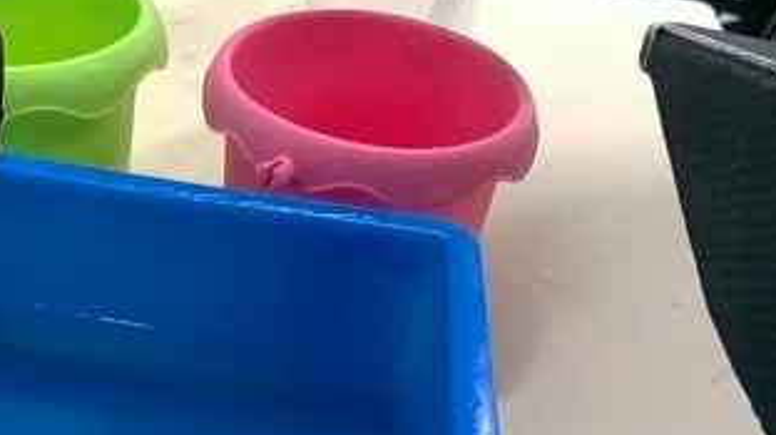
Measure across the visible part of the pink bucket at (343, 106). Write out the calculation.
Real size ~ 11.5 cm
Endpoints: (208, 82), (536, 141)
Size in the image = sqrt((536 - 208)**2 + (141 - 82)**2) = 333 px
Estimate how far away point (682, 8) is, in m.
0.652
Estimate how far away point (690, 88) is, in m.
0.092
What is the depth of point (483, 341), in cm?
25.2
